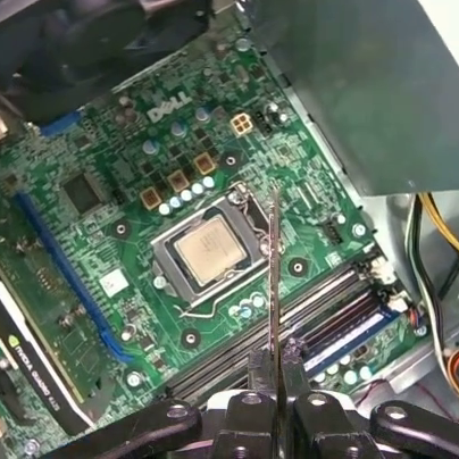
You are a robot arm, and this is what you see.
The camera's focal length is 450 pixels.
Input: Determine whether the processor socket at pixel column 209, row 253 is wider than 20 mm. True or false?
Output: True
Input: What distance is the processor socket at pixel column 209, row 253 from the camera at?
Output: It's 25.8 cm away.
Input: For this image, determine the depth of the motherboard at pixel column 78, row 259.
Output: The depth is 25.7 cm.
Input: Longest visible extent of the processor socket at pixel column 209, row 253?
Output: Roughly 6.7 cm.
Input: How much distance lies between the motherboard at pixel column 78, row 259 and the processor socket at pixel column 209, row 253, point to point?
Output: The distance is about 7.5 cm.
